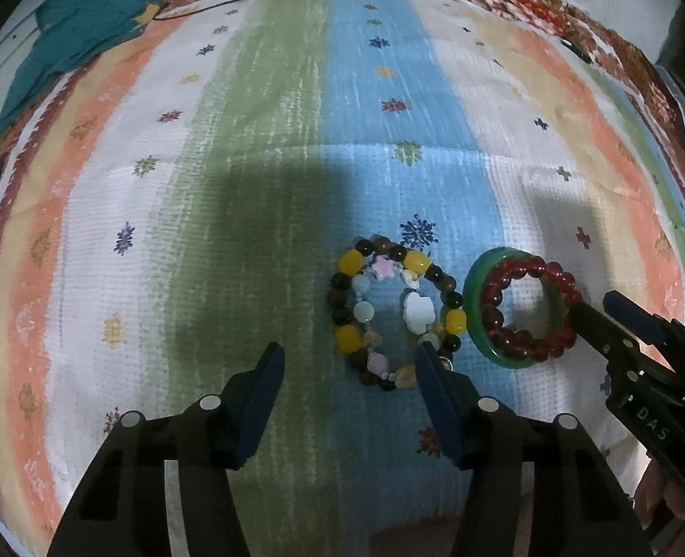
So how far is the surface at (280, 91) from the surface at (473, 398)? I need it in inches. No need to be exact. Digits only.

9

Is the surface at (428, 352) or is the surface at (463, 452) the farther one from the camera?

surface at (428, 352)

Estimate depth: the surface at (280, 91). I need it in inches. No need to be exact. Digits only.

8

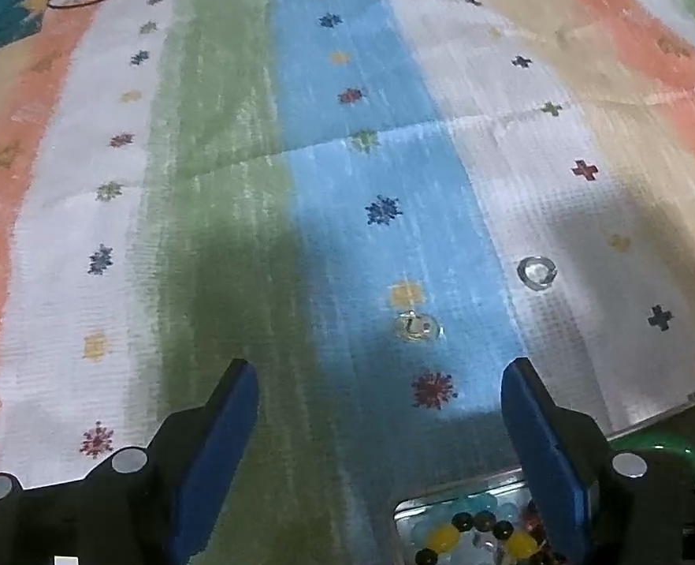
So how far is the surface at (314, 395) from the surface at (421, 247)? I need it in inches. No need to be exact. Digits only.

4

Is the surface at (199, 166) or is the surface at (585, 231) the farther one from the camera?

surface at (199, 166)

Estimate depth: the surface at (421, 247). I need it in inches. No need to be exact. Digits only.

11

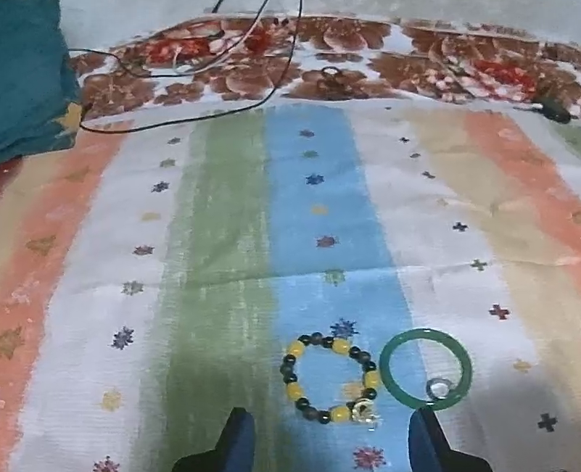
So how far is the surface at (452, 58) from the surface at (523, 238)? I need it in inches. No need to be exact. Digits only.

22

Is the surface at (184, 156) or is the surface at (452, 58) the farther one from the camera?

surface at (452, 58)

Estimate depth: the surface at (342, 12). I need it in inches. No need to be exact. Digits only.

37

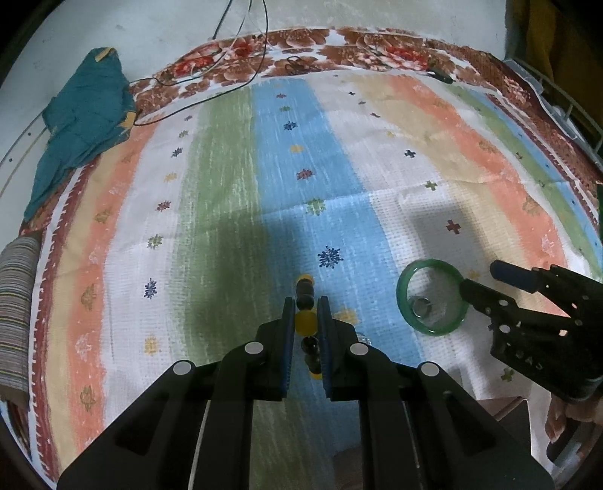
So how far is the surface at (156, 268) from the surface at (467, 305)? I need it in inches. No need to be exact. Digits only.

13

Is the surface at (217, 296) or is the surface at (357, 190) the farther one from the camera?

surface at (357, 190)

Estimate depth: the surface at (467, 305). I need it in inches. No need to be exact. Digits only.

7

